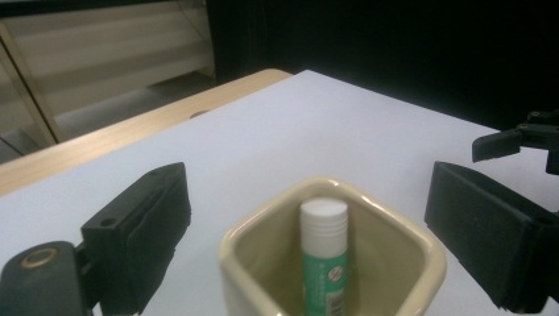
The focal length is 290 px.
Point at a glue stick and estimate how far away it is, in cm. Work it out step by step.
Location: (323, 210)
Edge pixels: (303, 256), (346, 256)
Apparent span = 346 - 303 = 43 px
Real span: about 2.3 cm
Distance = focal length * real span / apparent span = 290 * 2.3 / 43 = 15.5 cm
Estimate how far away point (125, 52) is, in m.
1.332
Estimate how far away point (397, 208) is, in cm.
29.1
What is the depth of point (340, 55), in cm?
93.7
